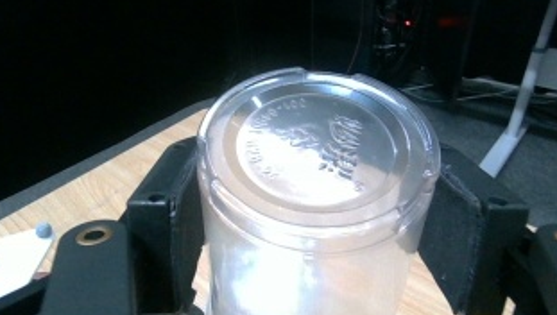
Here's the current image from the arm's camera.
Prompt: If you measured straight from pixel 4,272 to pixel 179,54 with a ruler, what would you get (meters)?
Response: The distance is about 1.303 meters.

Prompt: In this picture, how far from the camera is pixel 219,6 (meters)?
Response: Its depth is about 1.422 meters.

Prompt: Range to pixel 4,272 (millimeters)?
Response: It's about 152 millimeters away.

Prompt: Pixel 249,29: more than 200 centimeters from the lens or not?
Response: No

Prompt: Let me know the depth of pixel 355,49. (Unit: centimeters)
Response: 148.6 centimeters from the camera.

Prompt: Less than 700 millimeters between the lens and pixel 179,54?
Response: No

